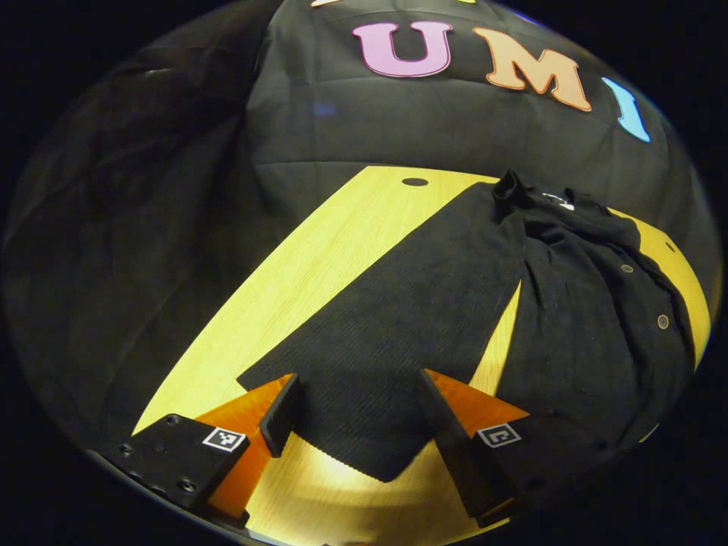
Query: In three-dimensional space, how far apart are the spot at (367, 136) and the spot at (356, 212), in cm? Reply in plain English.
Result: approx 41.9 centimetres
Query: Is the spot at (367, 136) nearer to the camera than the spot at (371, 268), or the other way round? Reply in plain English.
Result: The spot at (371, 268) is nearer the lens.
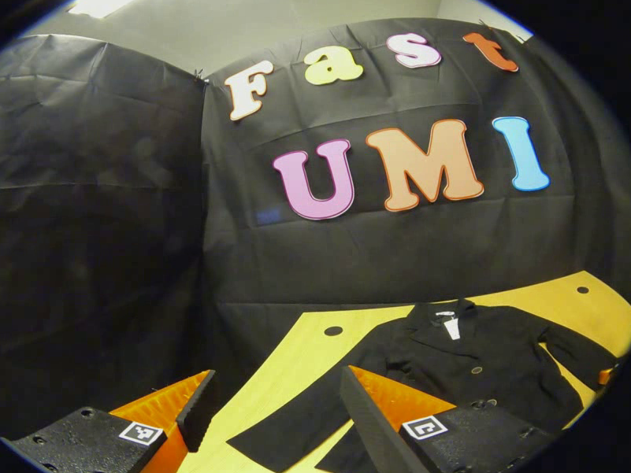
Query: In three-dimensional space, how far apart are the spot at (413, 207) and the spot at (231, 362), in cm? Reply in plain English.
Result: approx 97.8 centimetres
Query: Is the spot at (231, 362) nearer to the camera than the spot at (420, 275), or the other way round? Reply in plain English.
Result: The spot at (420, 275) is nearer the lens.
